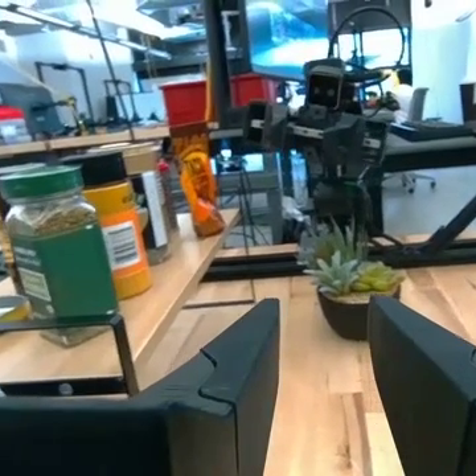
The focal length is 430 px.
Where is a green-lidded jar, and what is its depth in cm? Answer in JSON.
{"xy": [52, 217], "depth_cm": 24.7}
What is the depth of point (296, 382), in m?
0.45
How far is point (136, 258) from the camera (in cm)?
33.3
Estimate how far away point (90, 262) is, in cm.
26.6
